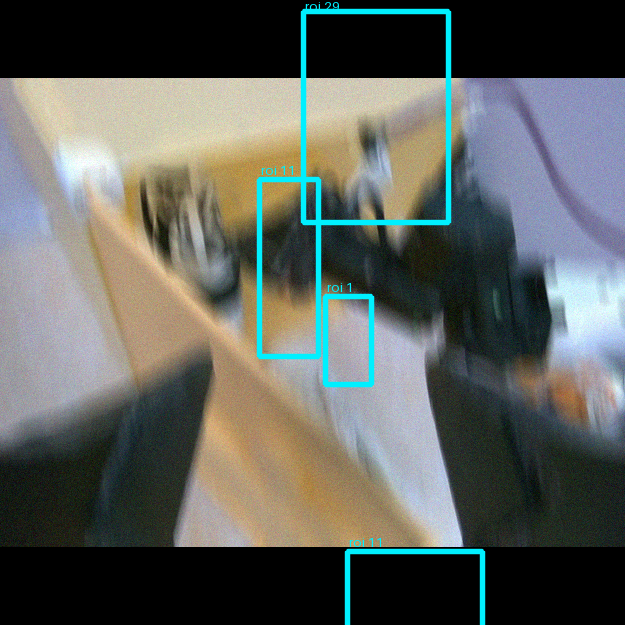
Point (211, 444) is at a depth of 26 centimeters.
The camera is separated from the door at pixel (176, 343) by 22 centimeters.
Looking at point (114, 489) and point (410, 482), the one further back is point (410, 482).
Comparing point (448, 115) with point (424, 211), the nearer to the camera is point (424, 211).
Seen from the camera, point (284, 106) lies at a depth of 26 centimeters.
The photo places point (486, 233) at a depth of 24 centimeters.
